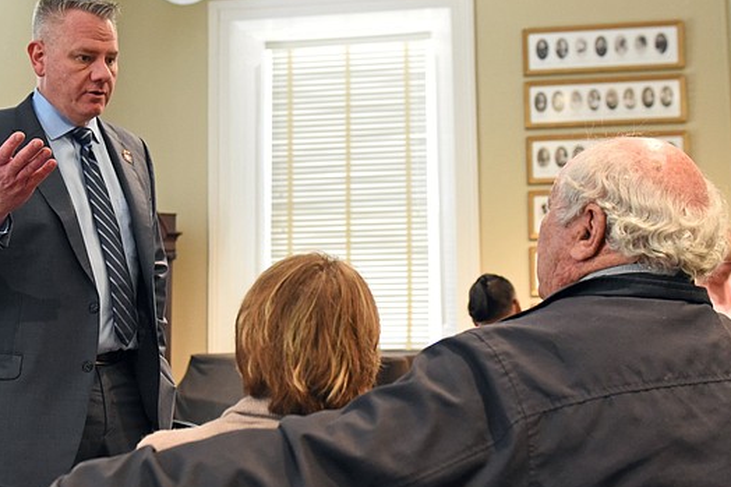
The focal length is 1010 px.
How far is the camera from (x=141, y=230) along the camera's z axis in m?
2.24

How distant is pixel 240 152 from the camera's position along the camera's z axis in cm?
592

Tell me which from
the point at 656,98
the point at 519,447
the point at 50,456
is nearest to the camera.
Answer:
the point at 519,447

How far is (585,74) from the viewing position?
18.5 feet

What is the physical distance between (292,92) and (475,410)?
5144mm

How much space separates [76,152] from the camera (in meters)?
2.22

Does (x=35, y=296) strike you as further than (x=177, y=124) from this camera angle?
No

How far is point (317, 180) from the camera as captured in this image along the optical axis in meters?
6.07

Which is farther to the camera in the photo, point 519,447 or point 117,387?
point 117,387

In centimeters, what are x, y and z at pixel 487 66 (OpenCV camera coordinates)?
(68, -99, 570)

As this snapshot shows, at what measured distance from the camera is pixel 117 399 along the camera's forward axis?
2098 millimetres

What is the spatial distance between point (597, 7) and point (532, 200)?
113 centimetres

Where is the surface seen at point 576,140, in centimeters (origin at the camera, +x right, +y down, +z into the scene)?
(116, -57, 562)

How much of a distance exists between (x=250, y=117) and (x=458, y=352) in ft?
16.3

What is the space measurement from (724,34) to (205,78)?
115 inches

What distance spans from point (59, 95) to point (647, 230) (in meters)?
1.39

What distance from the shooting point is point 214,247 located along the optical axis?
230 inches

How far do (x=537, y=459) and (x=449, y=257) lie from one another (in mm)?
4681

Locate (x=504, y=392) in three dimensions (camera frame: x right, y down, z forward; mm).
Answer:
(158, 170, 1154)

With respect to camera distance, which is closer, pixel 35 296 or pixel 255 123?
pixel 35 296

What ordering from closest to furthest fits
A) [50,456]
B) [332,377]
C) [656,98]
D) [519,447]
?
1. [519,447]
2. [332,377]
3. [50,456]
4. [656,98]

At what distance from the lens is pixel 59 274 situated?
2036 millimetres

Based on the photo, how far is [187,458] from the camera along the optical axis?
3.61 feet
